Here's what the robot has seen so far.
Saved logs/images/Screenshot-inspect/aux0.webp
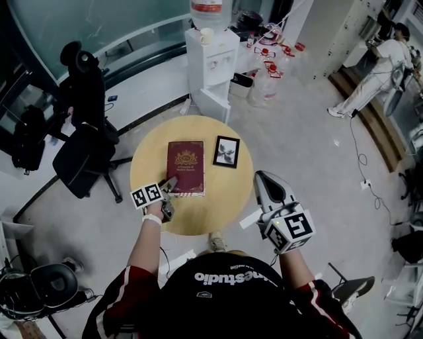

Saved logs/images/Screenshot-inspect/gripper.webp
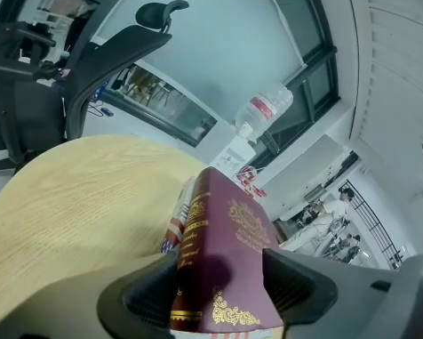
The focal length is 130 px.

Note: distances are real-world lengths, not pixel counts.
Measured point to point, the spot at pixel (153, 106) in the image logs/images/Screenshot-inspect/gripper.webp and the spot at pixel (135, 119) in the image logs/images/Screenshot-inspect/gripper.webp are 0.3 metres apart.
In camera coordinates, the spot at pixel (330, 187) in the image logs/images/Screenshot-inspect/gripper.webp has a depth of 5.9 metres.
